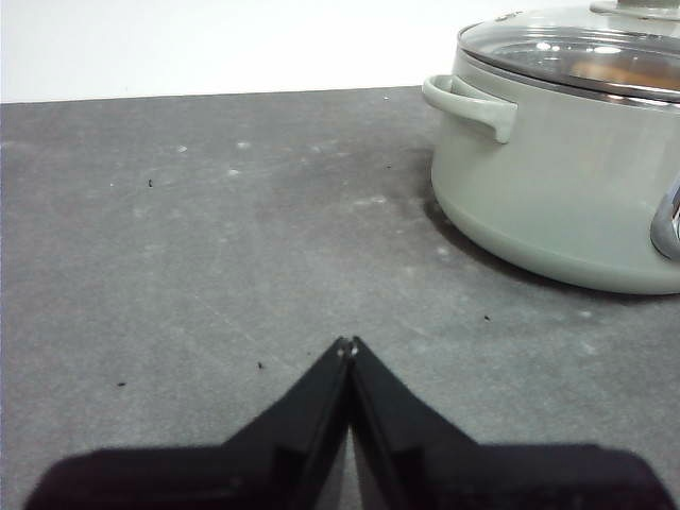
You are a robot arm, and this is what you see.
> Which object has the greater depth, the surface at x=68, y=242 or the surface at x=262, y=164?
The surface at x=262, y=164.
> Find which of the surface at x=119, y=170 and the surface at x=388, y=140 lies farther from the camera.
The surface at x=388, y=140.
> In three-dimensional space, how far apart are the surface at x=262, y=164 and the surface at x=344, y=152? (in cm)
About 9.3 centimetres.
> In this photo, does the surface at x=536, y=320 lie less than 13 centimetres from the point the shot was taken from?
No.
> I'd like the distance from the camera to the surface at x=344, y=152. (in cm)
About 53.4 centimetres.
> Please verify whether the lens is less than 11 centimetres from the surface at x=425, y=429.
Yes.
